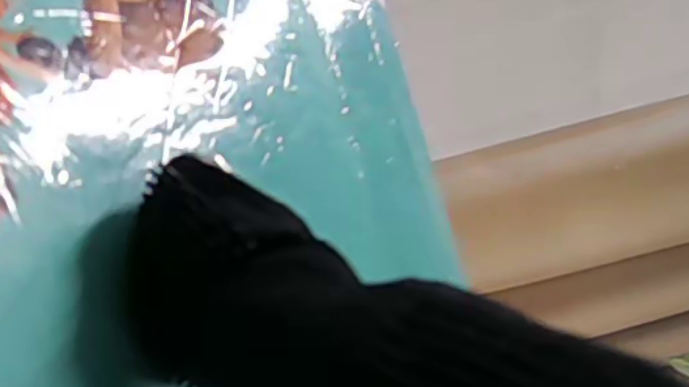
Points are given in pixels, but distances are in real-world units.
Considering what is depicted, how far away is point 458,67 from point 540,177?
8.0cm

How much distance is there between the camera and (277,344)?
3.12 inches

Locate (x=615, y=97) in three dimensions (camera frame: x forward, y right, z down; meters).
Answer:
(0.475, 0.146, -0.051)

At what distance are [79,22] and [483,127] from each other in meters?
0.376

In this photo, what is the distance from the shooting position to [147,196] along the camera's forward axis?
106mm

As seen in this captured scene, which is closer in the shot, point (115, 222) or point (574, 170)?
point (115, 222)

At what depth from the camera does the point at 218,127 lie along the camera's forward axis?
5.11 inches

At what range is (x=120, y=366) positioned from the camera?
0.094 metres

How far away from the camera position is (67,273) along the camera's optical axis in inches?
3.60

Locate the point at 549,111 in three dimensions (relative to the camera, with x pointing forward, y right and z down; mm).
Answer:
(471, 111, -44)

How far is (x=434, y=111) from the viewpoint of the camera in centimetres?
46.2

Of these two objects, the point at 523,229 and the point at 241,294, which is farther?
the point at 523,229

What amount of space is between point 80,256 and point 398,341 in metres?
0.047

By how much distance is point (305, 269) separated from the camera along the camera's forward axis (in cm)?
9.0

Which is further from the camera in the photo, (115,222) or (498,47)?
(498,47)

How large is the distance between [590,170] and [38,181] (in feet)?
1.376

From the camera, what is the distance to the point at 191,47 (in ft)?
0.427

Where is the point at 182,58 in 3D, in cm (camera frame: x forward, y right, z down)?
(12.7, -2.9, -2.4)

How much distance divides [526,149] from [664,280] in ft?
0.361

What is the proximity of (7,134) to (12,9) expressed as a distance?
20 mm

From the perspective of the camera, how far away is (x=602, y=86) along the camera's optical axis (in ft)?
1.555
